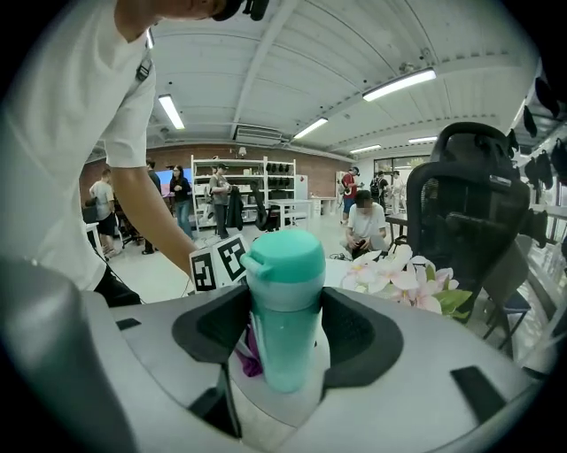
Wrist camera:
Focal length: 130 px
* **pixel (201, 134) depth estimate:** 3.32 m
* **more distant of pixel (249, 164) / pixel (197, 120):** pixel (249, 164)
* **measured depth of pixel (380, 211):** 1.34 m
* **depth at pixel (244, 151):** 3.51 m
* **estimated depth of pixel (252, 122):** 3.12 m
